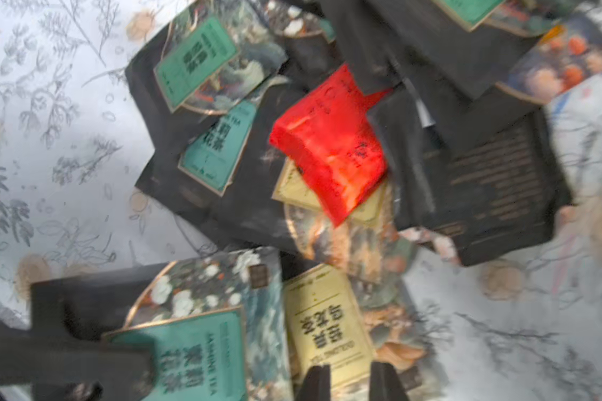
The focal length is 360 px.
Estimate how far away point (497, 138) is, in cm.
15.2
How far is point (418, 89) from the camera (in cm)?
15.0
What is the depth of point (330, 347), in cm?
16.6
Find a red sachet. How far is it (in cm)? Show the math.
Location: (324, 135)
Edge pixels: (309, 93), (379, 180)
Size in the image = sqrt((379 - 309)^2 + (180 - 93)^2) = 112 px
True size ≈ 5.1 cm
Depth = focal length * true size / size in the image = 360 * 5.1 / 112 = 16.4 cm
